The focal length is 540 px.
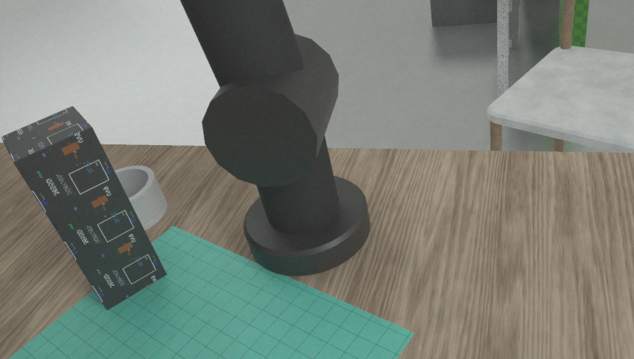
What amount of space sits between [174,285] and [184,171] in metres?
0.23

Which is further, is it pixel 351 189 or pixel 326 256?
pixel 351 189

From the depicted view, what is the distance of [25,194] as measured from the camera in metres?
0.81

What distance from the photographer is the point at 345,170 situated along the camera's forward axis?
69.7 centimetres

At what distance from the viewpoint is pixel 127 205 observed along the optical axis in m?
0.54

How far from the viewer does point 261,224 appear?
58.2 cm

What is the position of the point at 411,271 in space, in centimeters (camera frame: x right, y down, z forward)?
(9.4, 9.1, 53.3)

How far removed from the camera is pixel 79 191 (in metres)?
0.51

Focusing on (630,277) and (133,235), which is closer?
(630,277)

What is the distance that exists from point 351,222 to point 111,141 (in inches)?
92.83

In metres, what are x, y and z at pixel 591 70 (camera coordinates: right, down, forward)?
(0.704, -0.279, 1.379)

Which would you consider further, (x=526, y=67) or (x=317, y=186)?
(x=526, y=67)

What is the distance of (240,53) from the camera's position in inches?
17.42

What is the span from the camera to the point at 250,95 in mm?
445

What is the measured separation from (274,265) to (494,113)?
0.93 m

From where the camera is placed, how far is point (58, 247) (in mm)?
686

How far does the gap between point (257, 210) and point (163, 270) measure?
0.401 feet
